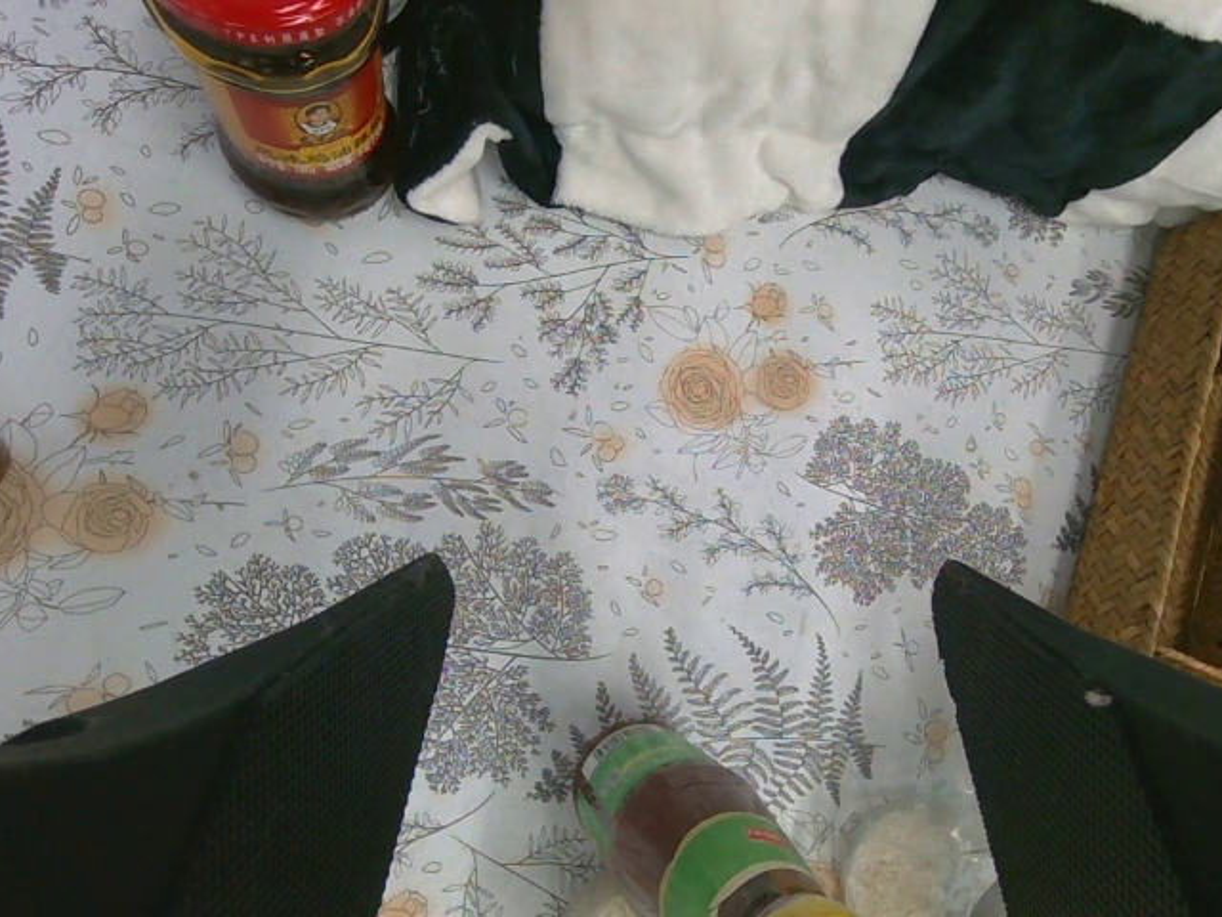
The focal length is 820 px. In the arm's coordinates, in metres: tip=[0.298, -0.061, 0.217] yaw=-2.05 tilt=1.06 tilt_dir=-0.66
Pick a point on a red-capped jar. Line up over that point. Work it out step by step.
Red-capped jar: at (283, 56)
Going straight down, the gripper lands at: (548, 584)
Error right in the picture: about -0.094 m
Error up in the picture: about 0.145 m
Picture right, in the arm's axes = (cos(yaw), sin(yaw)) = (cos(-2.05), sin(-2.05)) = (-0.461, -0.887)
Picture up, in the arm's axes = (-sin(yaw), cos(yaw)) = (0.887, -0.461)
Move = error right * picture right + error up * picture up = -0.094 * (-0.461, -0.887) + 0.145 * (0.887, -0.461) = (0.172, 0.017) m
New position = tip + move = (0.298, -0.061) + (0.172, 0.017) = (0.470, -0.044) m
Length of the move = sqrt(0.172^2 + 0.017^2) = 0.173 m
Lined up already (within 0.02 m)? 0.173 >= 0.02, so no
